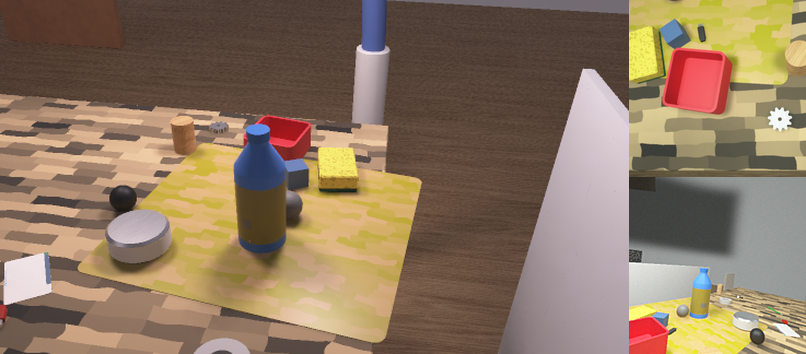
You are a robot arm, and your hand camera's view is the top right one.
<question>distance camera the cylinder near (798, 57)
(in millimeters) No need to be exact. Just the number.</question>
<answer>310</answer>
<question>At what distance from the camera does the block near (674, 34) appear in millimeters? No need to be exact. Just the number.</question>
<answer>411</answer>
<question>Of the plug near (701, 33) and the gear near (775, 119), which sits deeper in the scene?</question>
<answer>plug</answer>
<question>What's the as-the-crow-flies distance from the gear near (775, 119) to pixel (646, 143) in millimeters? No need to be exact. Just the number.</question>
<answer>244</answer>
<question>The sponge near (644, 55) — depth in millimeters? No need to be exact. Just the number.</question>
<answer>429</answer>
